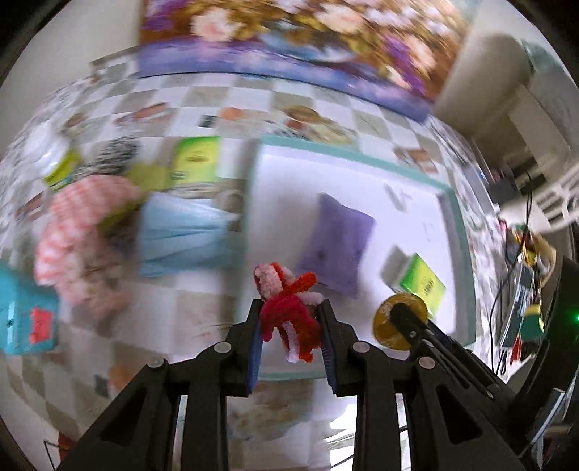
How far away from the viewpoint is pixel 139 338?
163mm

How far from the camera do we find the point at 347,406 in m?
0.181

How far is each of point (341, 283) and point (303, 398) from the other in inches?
4.66

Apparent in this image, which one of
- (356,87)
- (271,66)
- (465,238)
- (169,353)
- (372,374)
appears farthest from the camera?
(356,87)

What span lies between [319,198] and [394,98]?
30.7cm

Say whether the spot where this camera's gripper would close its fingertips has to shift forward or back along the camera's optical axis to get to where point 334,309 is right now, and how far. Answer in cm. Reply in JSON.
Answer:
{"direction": "forward", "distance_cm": 7.7}

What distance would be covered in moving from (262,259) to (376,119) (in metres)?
0.318

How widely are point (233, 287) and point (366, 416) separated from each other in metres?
0.169

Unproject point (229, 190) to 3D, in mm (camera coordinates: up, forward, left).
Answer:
(62, 225, 63)

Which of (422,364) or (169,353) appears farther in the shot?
(169,353)

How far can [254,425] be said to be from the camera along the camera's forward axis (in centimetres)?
16.0

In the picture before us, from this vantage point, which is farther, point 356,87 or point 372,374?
point 356,87

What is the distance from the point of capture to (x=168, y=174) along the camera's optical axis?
0.686ft

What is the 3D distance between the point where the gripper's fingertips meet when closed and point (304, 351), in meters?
0.033

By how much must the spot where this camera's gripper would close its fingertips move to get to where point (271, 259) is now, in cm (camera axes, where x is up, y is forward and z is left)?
(2.4, 7.9, 1.6)

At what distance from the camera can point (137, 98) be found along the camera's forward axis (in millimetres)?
245

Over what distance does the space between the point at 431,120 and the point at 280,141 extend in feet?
1.436

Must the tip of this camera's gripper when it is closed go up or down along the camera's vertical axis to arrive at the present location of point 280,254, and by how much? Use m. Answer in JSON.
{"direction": "up", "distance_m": 0.029}

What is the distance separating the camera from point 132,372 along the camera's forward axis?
15.0cm

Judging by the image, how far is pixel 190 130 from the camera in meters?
0.241

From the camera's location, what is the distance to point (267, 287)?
0.111m

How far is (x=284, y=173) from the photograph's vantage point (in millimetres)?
242

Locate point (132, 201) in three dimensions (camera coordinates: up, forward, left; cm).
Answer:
(4.4, 16.9, 14.7)

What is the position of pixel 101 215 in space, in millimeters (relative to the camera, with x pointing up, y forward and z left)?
(28, 137, 159)

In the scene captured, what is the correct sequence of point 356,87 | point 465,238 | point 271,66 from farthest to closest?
point 356,87, point 271,66, point 465,238

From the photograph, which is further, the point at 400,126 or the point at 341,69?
the point at 400,126

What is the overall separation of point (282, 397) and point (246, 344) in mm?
137
